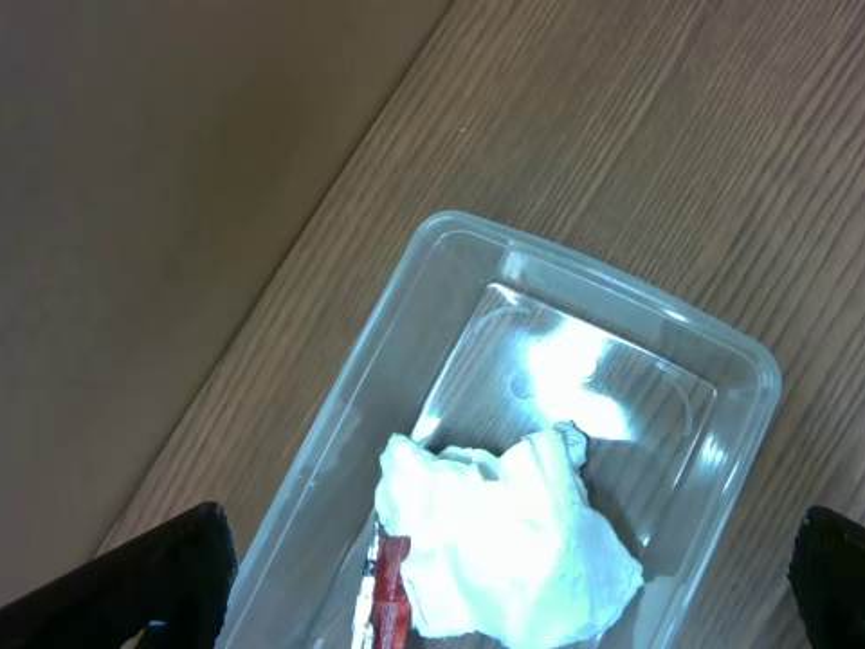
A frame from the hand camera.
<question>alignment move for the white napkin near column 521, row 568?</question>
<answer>Approximately 0.5 cm to the right and 17.9 cm down.</answer>
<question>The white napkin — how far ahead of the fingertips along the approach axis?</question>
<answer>15.8 cm or so.</answer>
